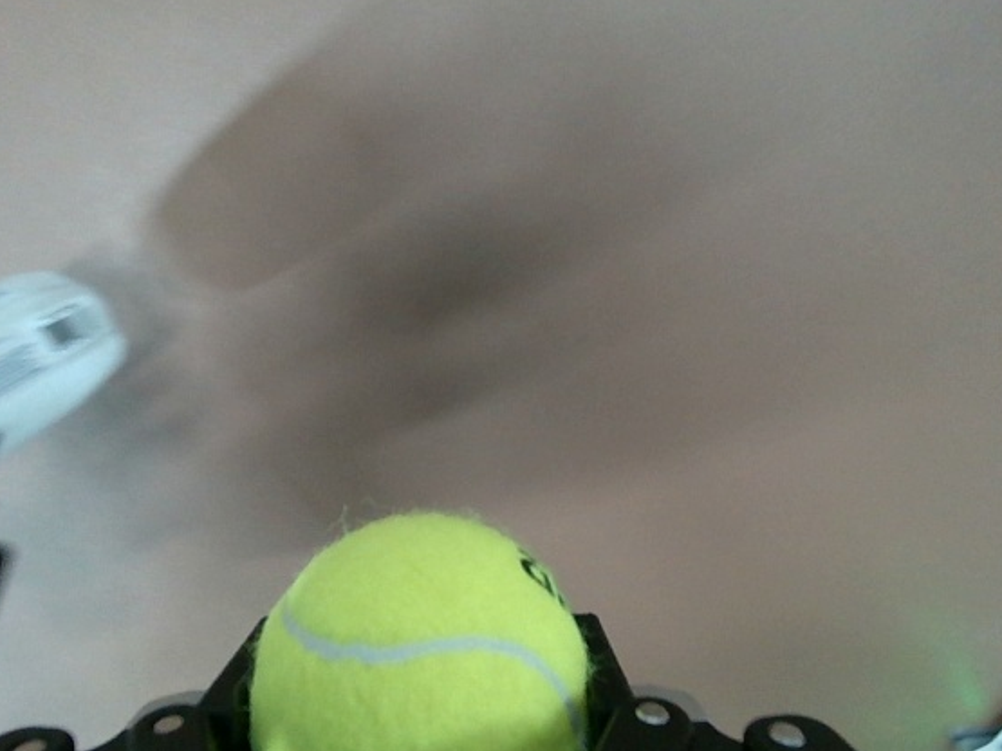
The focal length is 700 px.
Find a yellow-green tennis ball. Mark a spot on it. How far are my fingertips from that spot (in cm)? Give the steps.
Where the fingertips would meet: at (429, 641), depth: about 16.4 cm
Yellow-green tennis ball: at (421, 677), depth: about 10.4 cm
Ahead = object depth - fingertip depth = 10.4 - 16.4 = -6.0 cm
Right of the fingertips: about 0.3 cm
Down from the fingertips: about -1.6 cm
Distance = sqrt(ahead^2 + right^2 + down^2) = sqrt((-6.0)^2 + 0.3^2 + (-1.6)^2) = 6.2 cm
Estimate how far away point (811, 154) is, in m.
0.322
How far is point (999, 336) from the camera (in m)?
0.352
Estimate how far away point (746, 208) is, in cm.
34.3
